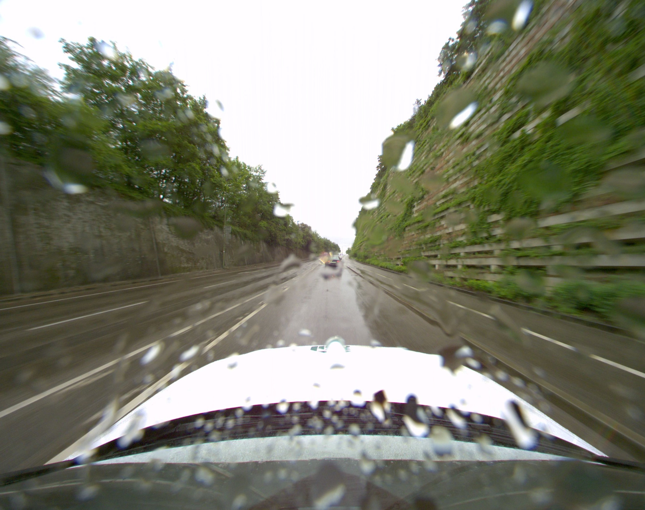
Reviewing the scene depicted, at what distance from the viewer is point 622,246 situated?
5.49m

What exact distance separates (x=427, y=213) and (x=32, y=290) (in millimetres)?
20172

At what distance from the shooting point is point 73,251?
32.9 feet

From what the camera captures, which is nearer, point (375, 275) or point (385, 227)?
point (375, 275)

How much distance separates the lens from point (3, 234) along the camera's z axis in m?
8.08

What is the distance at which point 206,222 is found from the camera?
66.0 feet

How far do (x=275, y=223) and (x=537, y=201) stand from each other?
33.8m

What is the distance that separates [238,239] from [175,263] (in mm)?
10068

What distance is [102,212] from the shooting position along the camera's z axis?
11.6 metres

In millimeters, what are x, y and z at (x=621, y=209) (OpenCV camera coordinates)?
(6719, -986, 5500)

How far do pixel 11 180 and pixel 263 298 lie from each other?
988 centimetres

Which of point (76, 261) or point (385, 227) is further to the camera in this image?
point (385, 227)

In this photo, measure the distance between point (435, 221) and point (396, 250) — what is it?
787cm

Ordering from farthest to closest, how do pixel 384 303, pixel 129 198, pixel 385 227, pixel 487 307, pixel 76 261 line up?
pixel 385 227
pixel 129 198
pixel 76 261
pixel 384 303
pixel 487 307

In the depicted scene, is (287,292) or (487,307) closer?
(487,307)

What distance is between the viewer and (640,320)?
4.04 m

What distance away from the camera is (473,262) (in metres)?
10.6

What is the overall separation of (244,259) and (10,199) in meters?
17.6

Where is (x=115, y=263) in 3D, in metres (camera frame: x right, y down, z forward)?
(-10.21, 0.48, 11.67)

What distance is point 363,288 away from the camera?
1086 cm

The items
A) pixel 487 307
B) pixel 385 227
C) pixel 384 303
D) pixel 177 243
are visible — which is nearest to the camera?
pixel 487 307

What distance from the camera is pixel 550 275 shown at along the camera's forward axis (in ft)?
22.3

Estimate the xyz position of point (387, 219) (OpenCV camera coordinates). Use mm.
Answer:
(7372, -4091, 29362)
